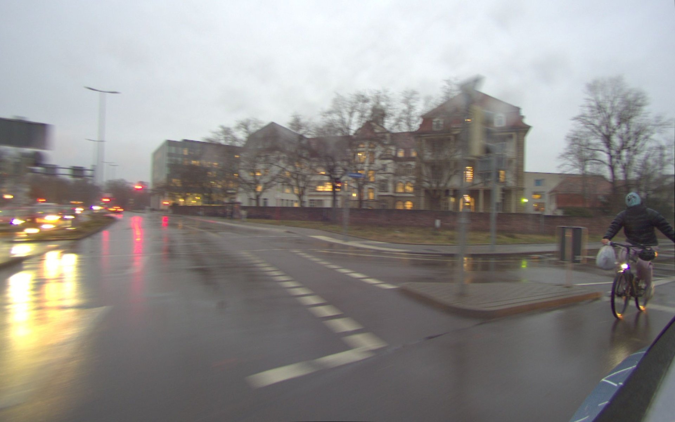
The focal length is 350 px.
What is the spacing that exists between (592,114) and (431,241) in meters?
47.9

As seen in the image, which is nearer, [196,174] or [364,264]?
[364,264]

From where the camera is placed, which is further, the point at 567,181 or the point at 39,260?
the point at 567,181

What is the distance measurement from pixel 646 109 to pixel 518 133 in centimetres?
1486

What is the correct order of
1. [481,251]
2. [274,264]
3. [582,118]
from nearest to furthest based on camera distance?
[274,264] → [481,251] → [582,118]

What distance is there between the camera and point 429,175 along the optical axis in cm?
4831

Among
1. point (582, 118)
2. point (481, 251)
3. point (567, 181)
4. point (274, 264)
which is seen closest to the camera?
point (274, 264)

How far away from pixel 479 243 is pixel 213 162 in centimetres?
5297

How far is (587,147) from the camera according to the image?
64113 mm

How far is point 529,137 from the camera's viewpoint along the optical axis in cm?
5369

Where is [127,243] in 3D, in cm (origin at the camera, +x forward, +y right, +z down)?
(1441, -849, 146)

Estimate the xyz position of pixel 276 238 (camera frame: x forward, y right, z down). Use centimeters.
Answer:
(1739, -280, 153)

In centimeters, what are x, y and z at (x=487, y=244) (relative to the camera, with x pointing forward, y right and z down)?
(1913, 845, 199)

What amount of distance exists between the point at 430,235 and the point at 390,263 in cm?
1059

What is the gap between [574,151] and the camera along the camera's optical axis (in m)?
65.5

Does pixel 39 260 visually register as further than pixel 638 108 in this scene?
No

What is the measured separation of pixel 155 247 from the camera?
1328cm

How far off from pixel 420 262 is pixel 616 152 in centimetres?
5586

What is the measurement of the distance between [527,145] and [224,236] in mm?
51655

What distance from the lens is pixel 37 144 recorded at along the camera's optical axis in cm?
1286

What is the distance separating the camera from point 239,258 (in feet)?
35.1

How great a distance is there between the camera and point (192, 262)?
9.78 meters

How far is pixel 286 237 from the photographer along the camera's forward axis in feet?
60.9
